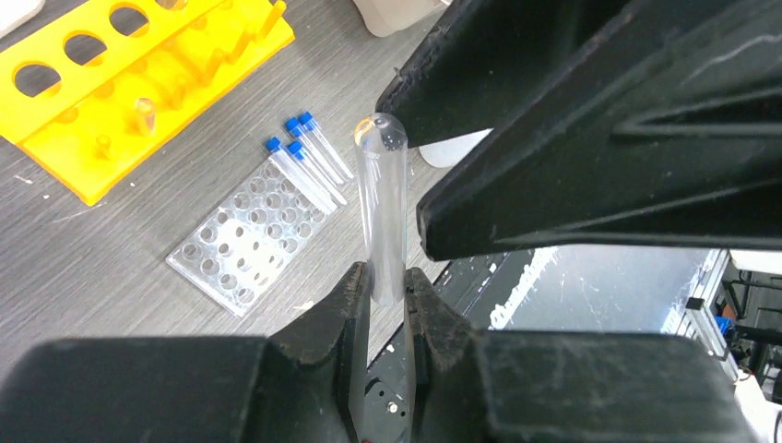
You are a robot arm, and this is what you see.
### Measure the sideways offset of the yellow tube rack at (x=125, y=97) from the jaws. A rough figure will do. Use a full sentence.
Laterally, the yellow tube rack at (x=125, y=97) lies away from the gripper tips by 0.21 m left.

### Would moving the gripper 0.3 m in its pointing direction leave it still before the yellow tube rack at (x=125, y=97)? (yes/no)
no

